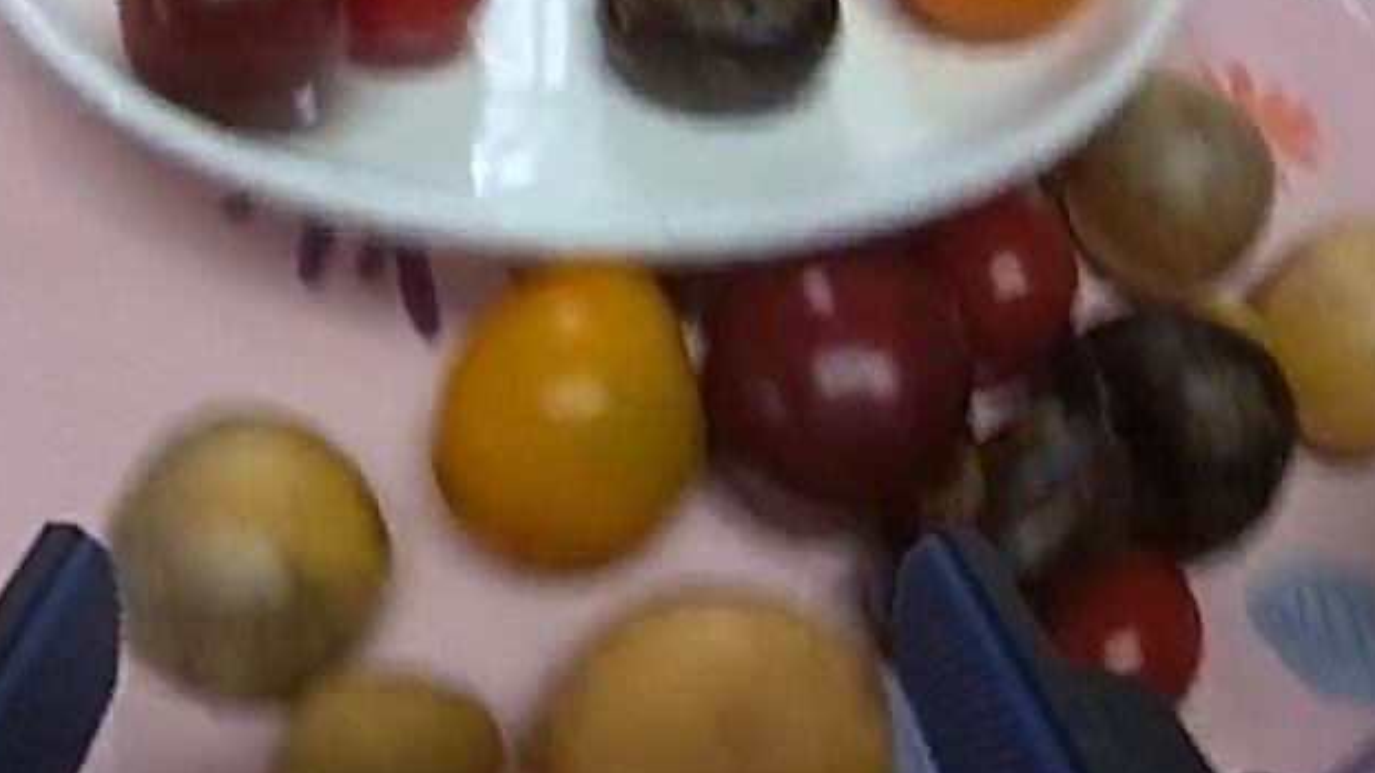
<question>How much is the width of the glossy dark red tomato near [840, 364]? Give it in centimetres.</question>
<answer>4 centimetres</answer>
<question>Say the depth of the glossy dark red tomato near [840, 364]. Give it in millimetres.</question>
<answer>180 millimetres</answer>
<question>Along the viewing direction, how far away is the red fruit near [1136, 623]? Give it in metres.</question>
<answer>0.16 metres</answer>
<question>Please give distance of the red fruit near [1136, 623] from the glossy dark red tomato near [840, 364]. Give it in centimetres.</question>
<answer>6 centimetres</answer>
